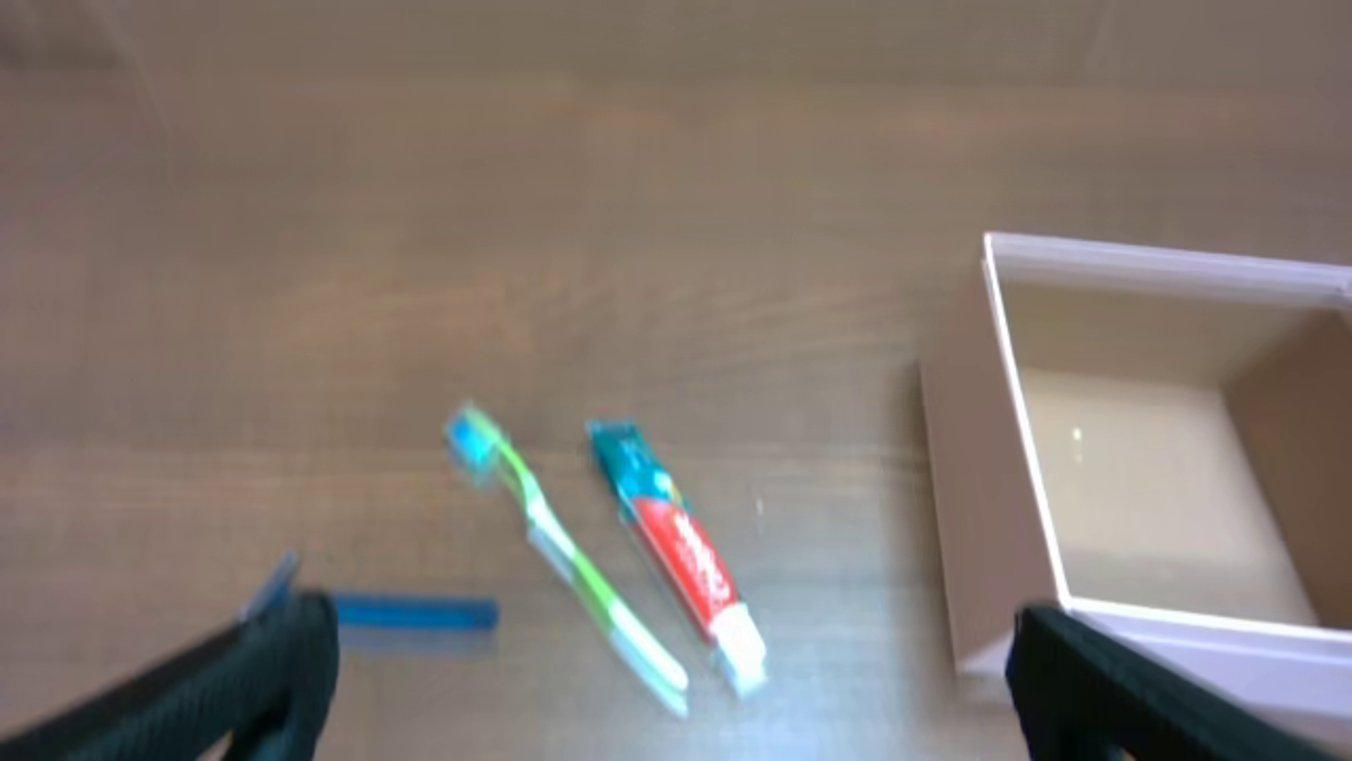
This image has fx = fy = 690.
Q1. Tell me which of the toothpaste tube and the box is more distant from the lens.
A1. box

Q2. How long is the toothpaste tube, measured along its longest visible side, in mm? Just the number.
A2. 155

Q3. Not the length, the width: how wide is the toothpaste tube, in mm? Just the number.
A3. 27

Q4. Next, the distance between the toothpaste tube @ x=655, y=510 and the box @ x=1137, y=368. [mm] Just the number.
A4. 297

